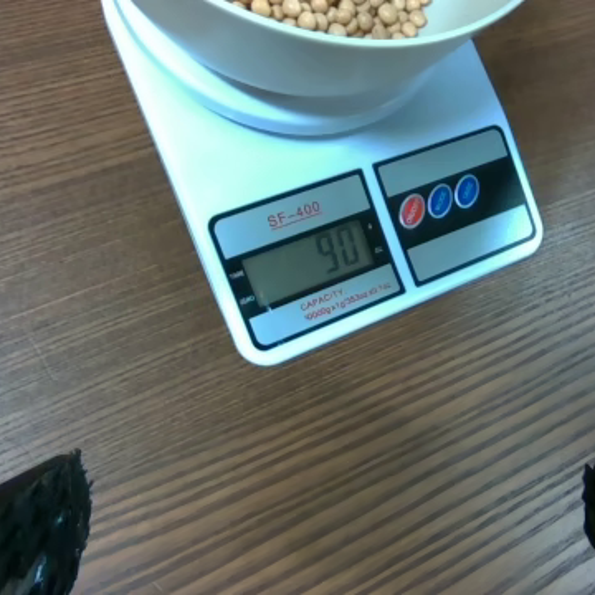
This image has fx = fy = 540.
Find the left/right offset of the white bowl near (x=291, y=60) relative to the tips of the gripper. Best guess: 1.6 cm to the left.
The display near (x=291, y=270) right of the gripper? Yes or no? No
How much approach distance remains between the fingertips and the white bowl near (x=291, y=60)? 9.5 cm more.
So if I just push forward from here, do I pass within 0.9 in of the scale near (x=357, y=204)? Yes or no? Yes
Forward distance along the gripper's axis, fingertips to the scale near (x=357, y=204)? Roughly 14.8 cm ahead of the tips.
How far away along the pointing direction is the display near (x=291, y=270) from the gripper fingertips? Looks like 12.7 cm.
